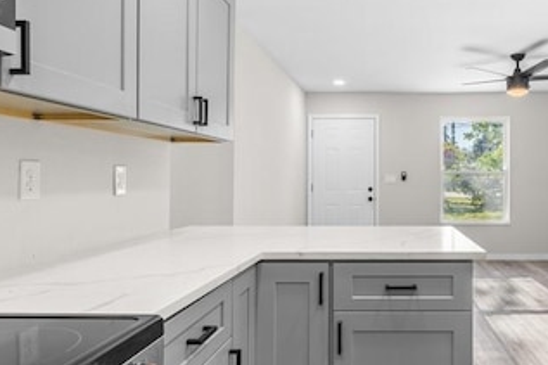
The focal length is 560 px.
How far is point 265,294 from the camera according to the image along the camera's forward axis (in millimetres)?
2098

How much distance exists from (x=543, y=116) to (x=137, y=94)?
23.7 feet

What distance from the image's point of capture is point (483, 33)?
459cm

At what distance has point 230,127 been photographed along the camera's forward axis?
2.84m

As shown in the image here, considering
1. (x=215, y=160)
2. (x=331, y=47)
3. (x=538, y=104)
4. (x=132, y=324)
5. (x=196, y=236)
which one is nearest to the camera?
(x=132, y=324)

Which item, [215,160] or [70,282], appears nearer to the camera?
[70,282]

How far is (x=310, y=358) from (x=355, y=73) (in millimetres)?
5039

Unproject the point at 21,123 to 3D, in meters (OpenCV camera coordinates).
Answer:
(-0.74, -0.18, 1.83)

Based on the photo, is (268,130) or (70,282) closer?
(70,282)

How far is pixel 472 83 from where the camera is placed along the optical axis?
6930 mm

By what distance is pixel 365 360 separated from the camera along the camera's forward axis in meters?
2.06

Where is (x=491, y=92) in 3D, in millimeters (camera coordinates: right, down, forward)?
(3132, -1297, 7621)

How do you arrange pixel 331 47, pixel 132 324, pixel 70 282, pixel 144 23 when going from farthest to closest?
pixel 331 47, pixel 144 23, pixel 70 282, pixel 132 324

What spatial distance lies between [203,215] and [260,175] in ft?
5.29

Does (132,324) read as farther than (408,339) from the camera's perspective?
No

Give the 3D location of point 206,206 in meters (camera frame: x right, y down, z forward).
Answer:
(-0.45, 0.17, 4.08)

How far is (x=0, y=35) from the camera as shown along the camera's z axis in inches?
46.2

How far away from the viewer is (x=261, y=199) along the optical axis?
5685 mm

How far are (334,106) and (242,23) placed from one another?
372 centimetres

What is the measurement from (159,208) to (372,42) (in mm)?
3047

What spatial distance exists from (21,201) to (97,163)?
469mm

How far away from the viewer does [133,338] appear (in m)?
1.08

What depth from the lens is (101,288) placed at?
1.49 meters
